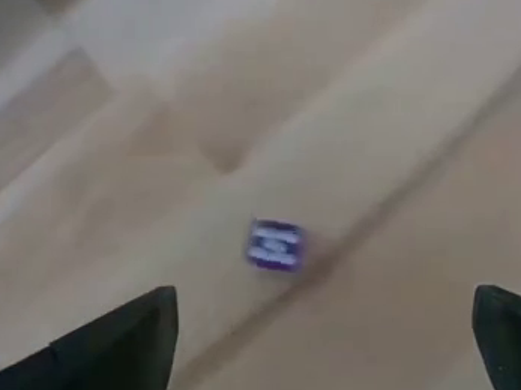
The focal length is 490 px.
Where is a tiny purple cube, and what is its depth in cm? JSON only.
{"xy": [275, 245], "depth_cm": 13.4}
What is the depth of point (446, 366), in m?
0.143
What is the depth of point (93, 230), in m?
0.152
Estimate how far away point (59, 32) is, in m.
0.156
